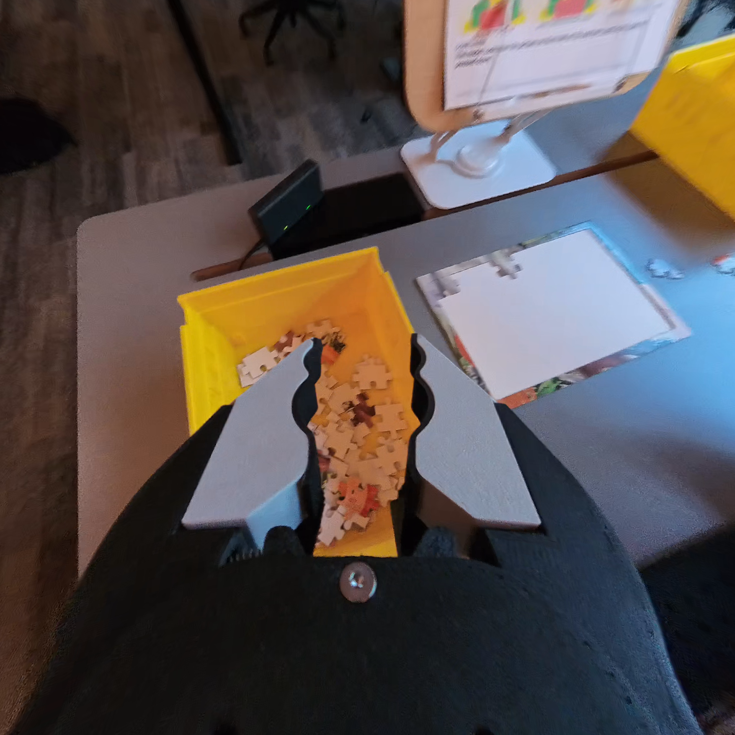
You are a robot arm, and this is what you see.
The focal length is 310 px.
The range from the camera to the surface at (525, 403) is 14.7 inches.
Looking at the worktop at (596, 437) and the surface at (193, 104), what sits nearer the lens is the worktop at (596, 437).
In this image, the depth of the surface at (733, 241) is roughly 18.3 inches.
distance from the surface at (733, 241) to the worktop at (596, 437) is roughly 16.1 inches
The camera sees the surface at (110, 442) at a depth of 14.1 inches.
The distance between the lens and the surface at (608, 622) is 1.9 inches.
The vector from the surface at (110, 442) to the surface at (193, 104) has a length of 86.9 inches.
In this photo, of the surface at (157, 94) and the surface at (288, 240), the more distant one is the surface at (157, 94).
